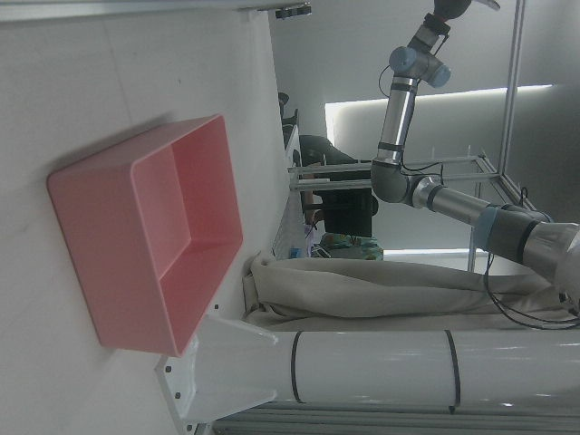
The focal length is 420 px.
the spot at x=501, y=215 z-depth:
41.3 in
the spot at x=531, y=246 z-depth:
38.4 in
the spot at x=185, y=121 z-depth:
25.7 in
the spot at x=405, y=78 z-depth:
51.4 in
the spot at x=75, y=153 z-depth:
18.8 in
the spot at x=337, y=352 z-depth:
27.8 in
